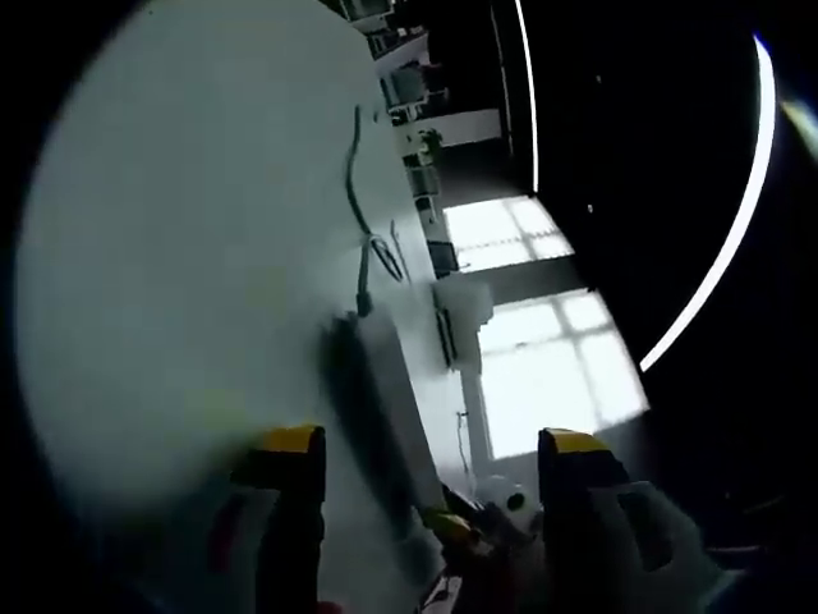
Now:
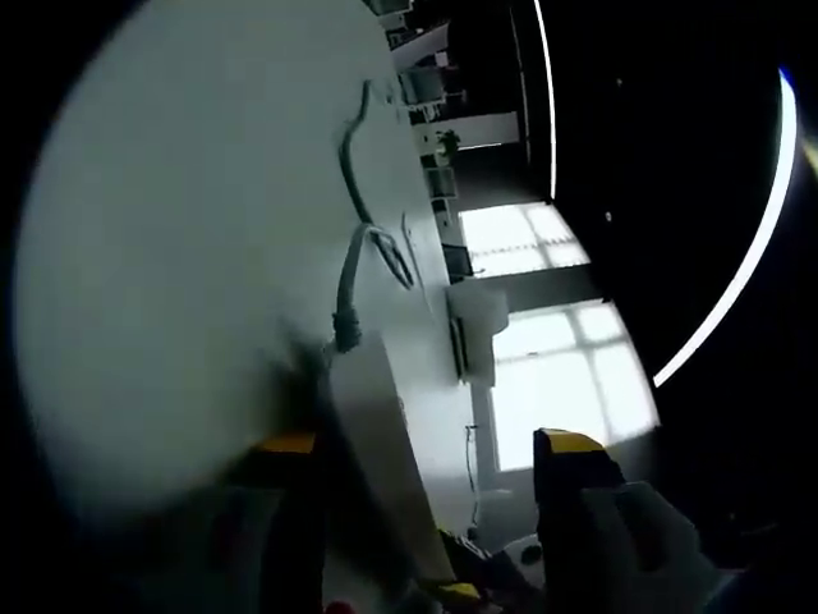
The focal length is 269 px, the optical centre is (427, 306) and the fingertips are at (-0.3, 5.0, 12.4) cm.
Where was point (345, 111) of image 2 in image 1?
[346, 141]
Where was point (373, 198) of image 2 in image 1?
[370, 211]
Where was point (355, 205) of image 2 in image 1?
[358, 219]
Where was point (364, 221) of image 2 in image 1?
[366, 233]
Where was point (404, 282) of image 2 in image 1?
[397, 278]
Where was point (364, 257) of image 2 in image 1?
[369, 261]
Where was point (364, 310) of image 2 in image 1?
[370, 299]
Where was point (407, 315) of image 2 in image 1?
[398, 308]
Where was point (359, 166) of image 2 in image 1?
[358, 186]
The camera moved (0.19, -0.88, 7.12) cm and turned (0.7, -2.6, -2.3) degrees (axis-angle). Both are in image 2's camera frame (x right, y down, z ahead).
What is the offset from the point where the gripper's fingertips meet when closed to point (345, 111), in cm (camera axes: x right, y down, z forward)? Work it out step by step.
Match in image 1: (346, 141)
Lens distortion: too large to triangulate
Estimated depth ≈ 20.3 cm
Right of the camera ≈ -8.0 cm
Down from the camera ≈ -19.0 cm
Offset = (right, down, depth) - fingertips = (-8.0, -19.0, 20.3) - (-0.3, 5.0, 12.4) = (-7.7, -24.0, 7.9) cm
Would closing now pinch that exact spot? no
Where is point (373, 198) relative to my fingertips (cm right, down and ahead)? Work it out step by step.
Match in image 1: (370, 211)
Lens distortion: small
With the camera's turn undone = (370, 211) rotated by (-0.7, 2.6, 2.3) degrees = (387, 214)
Disparity in y = 214 - 198 = 16 px
Pixels from centre = 214 - 306 = -92 px
Depth = (focal length × move down - pixels from centre × move ahead) / disparity = (269 × (-0.88) - (-92) × 7.12) / 16 = (-236.72 - (-655.04)) / 16 = 418.32 / 16 = 26.1 cm
Right of the camera ≈ -5.6 cm
Down from the camera ≈ -11.2 cm
Offset = (right, down, depth) - fingertips = (-5.6, -11.2, 26.1) - (-0.3, 5.0, 12.4) = (-5.3, -16.2, 13.7) cm
Would closing now pinch that exact spot? no
